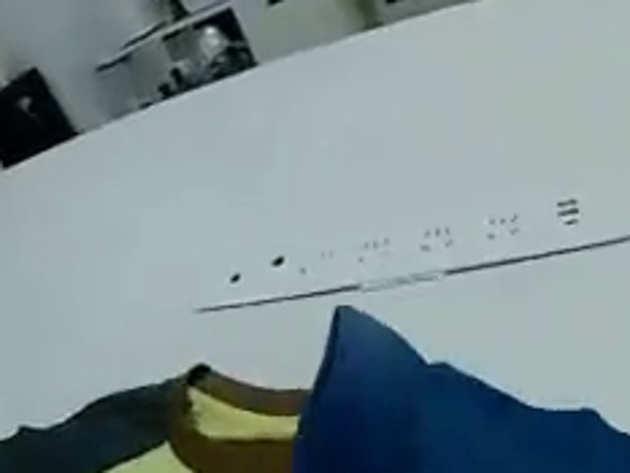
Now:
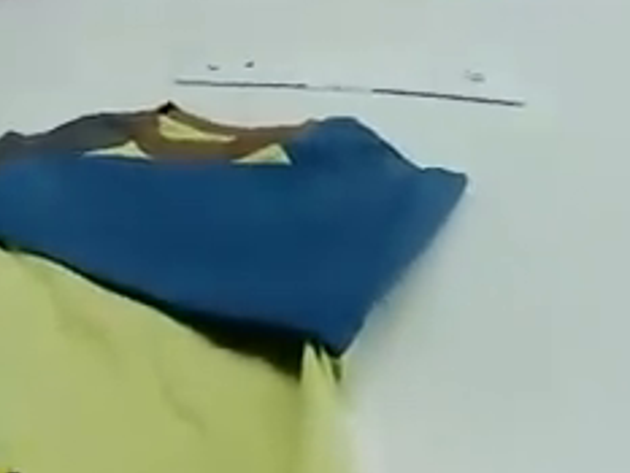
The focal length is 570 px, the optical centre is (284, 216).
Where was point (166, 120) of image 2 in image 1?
[200, 397]
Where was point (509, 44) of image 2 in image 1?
[579, 125]
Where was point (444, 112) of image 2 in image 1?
[548, 284]
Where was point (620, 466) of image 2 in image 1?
out of view
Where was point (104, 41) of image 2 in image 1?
[104, 245]
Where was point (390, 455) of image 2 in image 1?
out of view
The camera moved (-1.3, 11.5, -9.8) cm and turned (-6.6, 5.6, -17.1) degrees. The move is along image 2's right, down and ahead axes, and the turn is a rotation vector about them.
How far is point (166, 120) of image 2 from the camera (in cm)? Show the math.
Same point in image 1: (200, 397)
Lens distortion: too large to triangulate
Depth: about 40.7 cm
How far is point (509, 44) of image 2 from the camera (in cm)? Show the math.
Same point in image 1: (579, 125)
Lens distortion: too large to triangulate
Depth: about 50.1 cm
